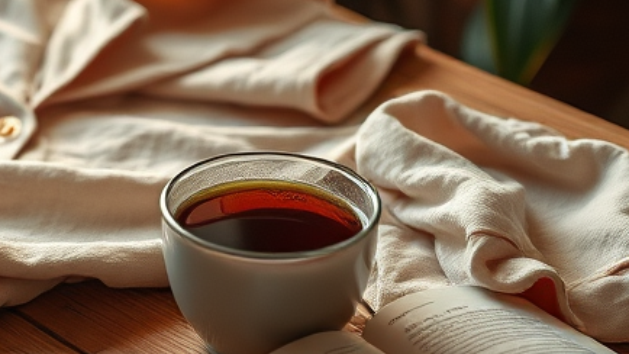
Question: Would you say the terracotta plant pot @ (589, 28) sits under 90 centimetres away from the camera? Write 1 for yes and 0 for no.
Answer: 0

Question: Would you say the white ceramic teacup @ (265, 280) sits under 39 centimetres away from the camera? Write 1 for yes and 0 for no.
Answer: 0

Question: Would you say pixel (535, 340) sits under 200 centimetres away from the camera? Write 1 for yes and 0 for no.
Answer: 1

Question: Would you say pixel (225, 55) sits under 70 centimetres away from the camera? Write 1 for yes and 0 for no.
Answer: 0

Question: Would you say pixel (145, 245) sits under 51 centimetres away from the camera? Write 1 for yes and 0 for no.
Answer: 0

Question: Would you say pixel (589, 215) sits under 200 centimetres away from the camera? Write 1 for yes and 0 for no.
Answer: 1

